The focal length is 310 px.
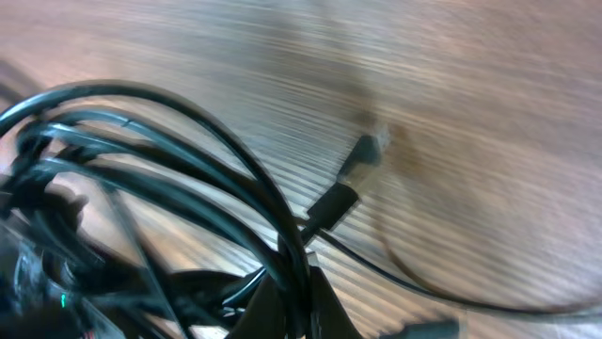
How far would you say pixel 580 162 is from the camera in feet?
0.375

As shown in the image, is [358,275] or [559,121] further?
[358,275]

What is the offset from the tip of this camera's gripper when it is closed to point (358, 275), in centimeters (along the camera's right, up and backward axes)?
(3.5, -2.7, -8.1)

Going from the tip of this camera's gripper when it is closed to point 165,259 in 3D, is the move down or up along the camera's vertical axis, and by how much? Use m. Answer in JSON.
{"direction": "down", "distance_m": 0.046}

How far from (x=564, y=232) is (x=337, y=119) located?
10.8cm

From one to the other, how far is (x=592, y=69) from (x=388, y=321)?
0.150 m

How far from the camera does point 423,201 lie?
0.482 ft

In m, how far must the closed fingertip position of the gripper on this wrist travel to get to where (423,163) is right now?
0.084

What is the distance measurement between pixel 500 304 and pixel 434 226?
4.7cm

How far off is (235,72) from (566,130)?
6.27 inches

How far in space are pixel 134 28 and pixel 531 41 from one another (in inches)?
9.05

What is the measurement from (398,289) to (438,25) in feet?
0.431

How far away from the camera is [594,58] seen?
10.5cm

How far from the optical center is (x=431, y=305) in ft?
0.522

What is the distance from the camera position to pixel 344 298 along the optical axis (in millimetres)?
185

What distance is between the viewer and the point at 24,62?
0.299 metres

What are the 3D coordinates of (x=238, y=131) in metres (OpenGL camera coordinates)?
(-0.037, 0.023, -0.191)

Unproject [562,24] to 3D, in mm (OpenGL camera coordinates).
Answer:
(94, 51, -107)

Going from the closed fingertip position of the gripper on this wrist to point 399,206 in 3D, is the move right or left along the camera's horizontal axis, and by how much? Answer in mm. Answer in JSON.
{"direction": "right", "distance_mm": 51}

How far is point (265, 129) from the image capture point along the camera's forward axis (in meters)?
0.180

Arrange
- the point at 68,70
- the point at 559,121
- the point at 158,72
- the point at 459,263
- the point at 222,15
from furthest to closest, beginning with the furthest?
1. the point at 68,70
2. the point at 158,72
3. the point at 222,15
4. the point at 459,263
5. the point at 559,121

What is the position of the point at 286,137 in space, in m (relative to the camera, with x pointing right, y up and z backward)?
(-0.007, 0.018, -0.175)

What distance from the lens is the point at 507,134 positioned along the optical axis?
12.3 cm

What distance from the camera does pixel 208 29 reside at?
18.1cm

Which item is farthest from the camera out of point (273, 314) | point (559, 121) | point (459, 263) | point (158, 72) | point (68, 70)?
point (68, 70)

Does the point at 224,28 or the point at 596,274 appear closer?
the point at 596,274

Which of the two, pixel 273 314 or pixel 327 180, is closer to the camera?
pixel 273 314
